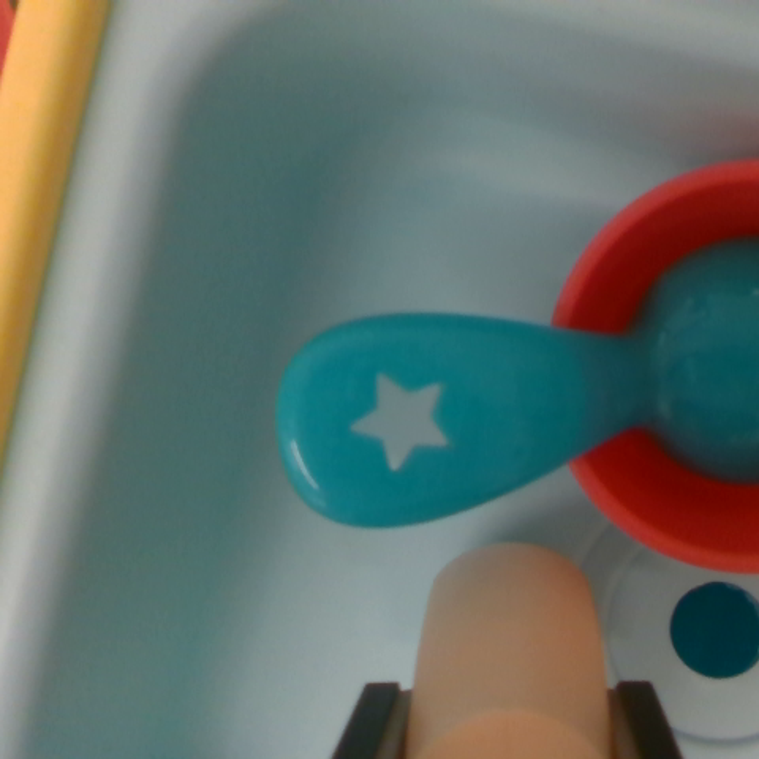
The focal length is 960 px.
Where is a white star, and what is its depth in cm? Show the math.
Location: (402, 422)
Endpoints: (363, 417), (442, 432)
Span in pixels = √((442 - 363)² + (432 - 417)²) = 80 px
Real span ≈ 1.0 cm
Distance = focal length × real span / span in pixels = 960 × 1.0 / 80 = 12.0 cm
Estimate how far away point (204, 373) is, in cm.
15.2
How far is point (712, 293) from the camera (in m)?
0.155
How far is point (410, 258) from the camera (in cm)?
18.2
